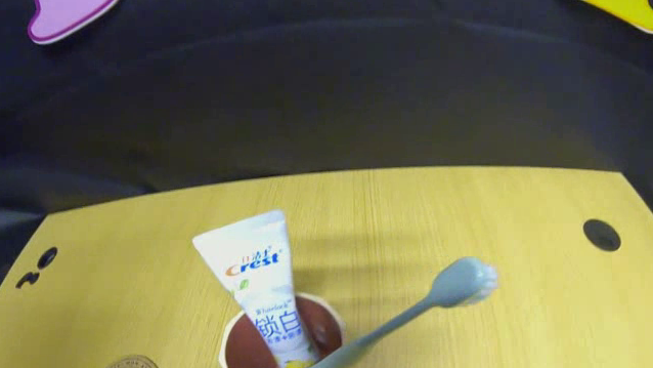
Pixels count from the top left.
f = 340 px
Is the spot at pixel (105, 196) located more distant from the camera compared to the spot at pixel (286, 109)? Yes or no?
yes

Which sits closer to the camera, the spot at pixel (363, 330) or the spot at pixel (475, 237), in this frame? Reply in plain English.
Weighing the spot at pixel (363, 330) against the spot at pixel (475, 237) for camera distance, the nearer is the spot at pixel (363, 330).

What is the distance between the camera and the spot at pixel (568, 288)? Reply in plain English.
From the viewpoint of this photo, the spot at pixel (568, 288) is 25.0 centimetres away.

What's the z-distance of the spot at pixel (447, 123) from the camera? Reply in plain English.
In camera coordinates, the spot at pixel (447, 123) has a depth of 36.2 centimetres.

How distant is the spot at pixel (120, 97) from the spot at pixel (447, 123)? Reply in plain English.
Measured point to point, the spot at pixel (447, 123) and the spot at pixel (120, 97) are 37.5 centimetres apart.

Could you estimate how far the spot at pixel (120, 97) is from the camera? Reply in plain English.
In camera coordinates, the spot at pixel (120, 97) has a depth of 31.8 centimetres.

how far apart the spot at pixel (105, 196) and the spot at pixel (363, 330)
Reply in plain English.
The estimated distance from the spot at pixel (363, 330) to the spot at pixel (105, 196) is 50.8 centimetres.

